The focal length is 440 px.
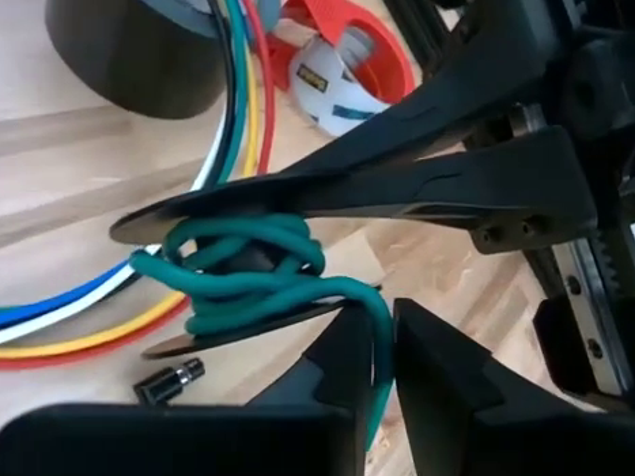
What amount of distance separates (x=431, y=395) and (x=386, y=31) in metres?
0.339

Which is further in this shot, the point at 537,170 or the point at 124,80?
the point at 124,80

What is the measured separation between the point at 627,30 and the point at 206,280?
13.1 centimetres

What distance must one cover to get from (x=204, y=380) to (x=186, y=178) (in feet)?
0.374

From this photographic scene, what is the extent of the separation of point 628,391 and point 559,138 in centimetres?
8.1

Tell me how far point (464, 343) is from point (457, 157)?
6.4 centimetres

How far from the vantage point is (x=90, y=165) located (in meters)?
0.228

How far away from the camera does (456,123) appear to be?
127 mm

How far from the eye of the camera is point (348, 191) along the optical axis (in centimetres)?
12.5

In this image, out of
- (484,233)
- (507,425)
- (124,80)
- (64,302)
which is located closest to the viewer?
(507,425)

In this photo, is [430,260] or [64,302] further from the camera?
[430,260]

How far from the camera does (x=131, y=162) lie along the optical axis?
24.1 centimetres

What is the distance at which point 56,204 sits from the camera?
0.211 m

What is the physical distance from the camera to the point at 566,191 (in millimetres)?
114

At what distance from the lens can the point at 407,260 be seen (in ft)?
1.170

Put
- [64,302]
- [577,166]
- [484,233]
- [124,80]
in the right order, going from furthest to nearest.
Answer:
1. [124,80]
2. [64,302]
3. [484,233]
4. [577,166]

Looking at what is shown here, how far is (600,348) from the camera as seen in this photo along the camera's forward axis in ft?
0.442

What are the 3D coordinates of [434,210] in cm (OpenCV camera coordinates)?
(3.5, -0.8, 13.0)

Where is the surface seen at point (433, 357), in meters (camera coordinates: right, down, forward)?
(0.019, 0.020, 0.072)

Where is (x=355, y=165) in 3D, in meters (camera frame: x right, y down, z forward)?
(0.011, -0.021, 0.126)

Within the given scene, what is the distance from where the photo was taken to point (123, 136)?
0.799 feet
